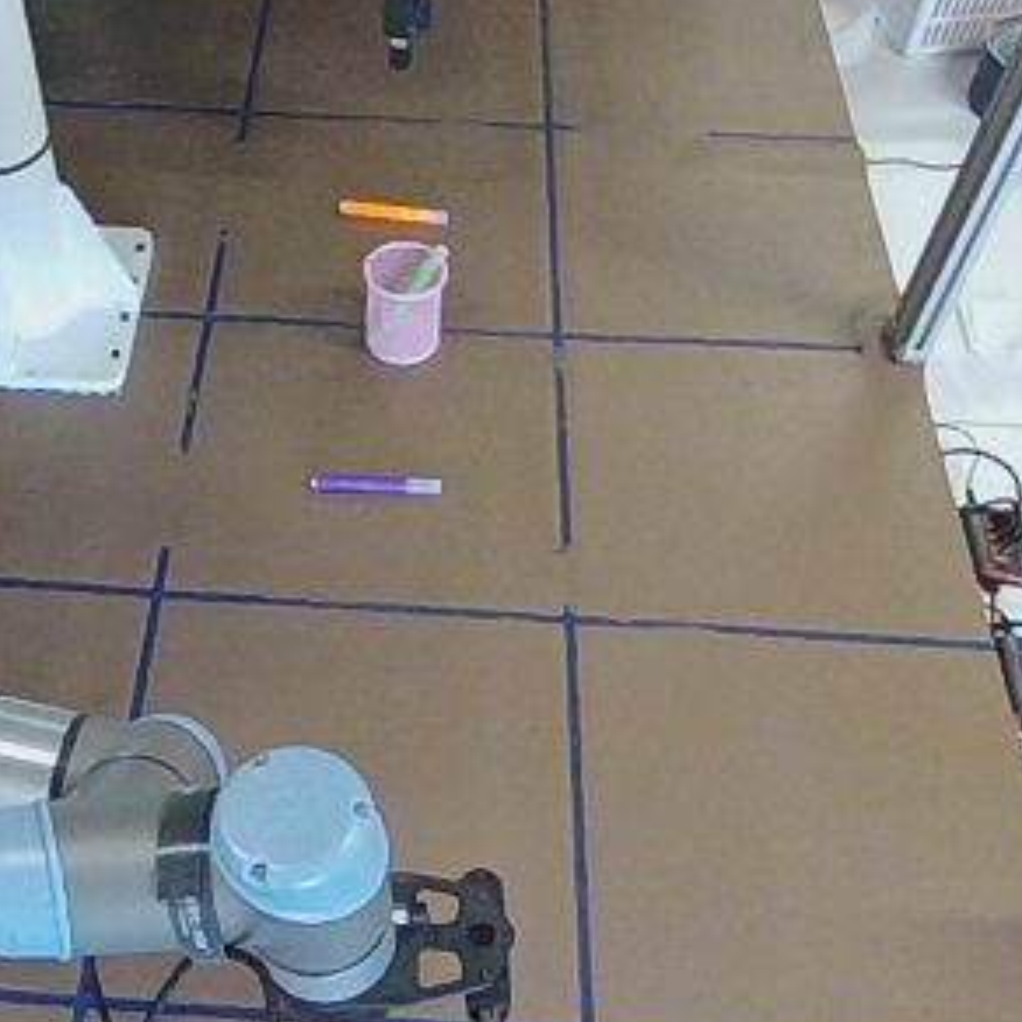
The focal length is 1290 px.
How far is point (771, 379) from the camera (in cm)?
143.1
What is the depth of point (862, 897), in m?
1.08
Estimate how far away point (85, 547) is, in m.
1.29
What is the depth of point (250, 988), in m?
1.03
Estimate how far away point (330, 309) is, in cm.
149.1
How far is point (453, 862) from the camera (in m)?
1.09
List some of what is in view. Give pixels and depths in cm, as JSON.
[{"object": "orange black connector module", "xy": [995, 533], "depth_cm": 138.7}, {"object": "orange highlighter pen", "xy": [365, 208], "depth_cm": 158.7}, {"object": "purple highlighter pen", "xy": [386, 484], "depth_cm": 132.9}, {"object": "aluminium frame post", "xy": [1020, 134], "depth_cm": 120.1}]
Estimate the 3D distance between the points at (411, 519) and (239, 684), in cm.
26.0
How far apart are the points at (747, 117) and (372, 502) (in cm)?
85.2
